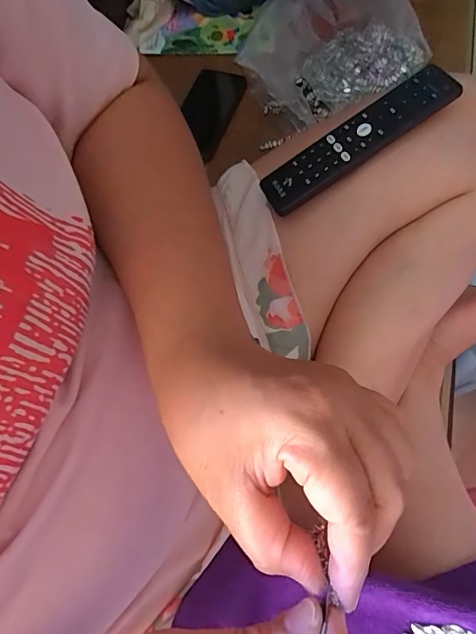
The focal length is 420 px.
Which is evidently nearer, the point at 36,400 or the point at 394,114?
the point at 36,400

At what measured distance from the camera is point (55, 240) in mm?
201

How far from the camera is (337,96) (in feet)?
2.039

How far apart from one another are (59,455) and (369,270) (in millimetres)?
257

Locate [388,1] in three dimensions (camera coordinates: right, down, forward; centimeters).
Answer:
(20.4, -42.4, 52.6)

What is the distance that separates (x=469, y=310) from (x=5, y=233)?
41.2 centimetres

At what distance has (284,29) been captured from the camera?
542 millimetres

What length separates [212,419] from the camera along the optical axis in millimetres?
171

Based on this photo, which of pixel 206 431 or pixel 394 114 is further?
pixel 394 114

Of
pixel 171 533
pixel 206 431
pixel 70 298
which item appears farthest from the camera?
pixel 171 533

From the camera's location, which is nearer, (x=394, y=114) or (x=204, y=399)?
(x=204, y=399)

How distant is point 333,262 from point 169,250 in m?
0.180

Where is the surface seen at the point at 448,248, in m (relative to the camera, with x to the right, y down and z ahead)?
(0.170, -0.055, 0.314)

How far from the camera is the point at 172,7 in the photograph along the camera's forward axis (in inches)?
28.59

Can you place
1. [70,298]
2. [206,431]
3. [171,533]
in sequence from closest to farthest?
[206,431] → [70,298] → [171,533]

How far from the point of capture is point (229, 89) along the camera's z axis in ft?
2.238

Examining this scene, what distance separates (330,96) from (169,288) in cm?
55.4

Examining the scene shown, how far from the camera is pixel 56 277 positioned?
0.647 feet

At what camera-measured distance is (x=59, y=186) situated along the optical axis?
8.12 inches

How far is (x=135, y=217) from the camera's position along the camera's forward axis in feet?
0.738

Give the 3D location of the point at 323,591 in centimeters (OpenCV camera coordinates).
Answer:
(3.5, 10.9, 16.9)

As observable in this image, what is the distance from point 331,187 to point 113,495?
0.844 ft
